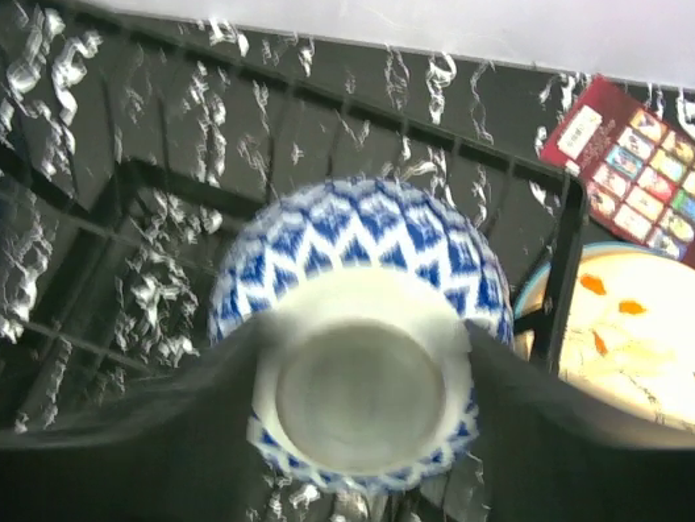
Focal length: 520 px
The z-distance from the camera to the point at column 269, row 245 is 166 mm.
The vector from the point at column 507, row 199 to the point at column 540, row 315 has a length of 291 mm.
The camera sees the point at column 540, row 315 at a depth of 197 mm.
